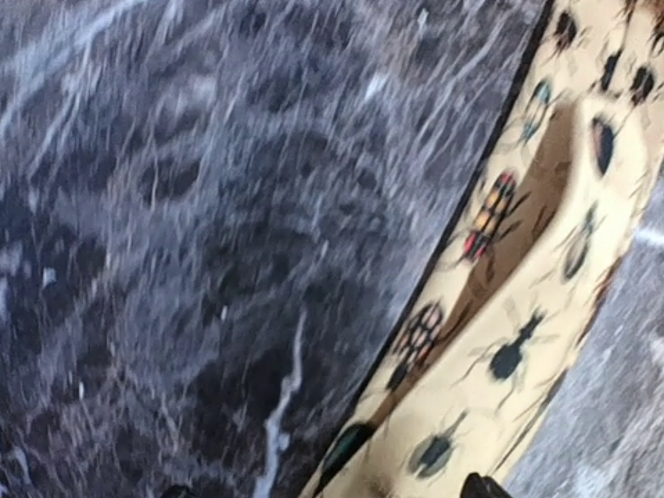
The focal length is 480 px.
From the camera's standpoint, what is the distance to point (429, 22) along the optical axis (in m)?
0.141

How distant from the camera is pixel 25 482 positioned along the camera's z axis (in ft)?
0.388

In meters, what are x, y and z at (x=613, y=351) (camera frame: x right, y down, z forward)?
(0.091, 0.033, 0.134)

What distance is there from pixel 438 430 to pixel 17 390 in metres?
0.127

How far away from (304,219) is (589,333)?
96mm

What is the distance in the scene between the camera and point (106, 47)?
0.134 meters

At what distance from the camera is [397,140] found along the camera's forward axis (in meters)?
0.136

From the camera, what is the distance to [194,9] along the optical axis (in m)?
0.137

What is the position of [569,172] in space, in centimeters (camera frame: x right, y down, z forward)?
(6.7, -2.2, 12.2)

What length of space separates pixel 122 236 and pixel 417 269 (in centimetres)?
8.5

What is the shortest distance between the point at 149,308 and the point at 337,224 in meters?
0.059

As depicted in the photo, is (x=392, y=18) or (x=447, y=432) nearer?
(x=447, y=432)

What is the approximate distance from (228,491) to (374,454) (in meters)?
0.044

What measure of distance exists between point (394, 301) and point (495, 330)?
2.9 centimetres

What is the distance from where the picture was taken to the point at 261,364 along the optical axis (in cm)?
12.7

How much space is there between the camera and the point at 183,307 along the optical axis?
0.128 meters

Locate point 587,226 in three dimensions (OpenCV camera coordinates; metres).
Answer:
(0.071, -0.006, 0.120)

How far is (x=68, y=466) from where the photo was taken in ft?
0.394

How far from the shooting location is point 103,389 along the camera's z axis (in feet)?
0.406
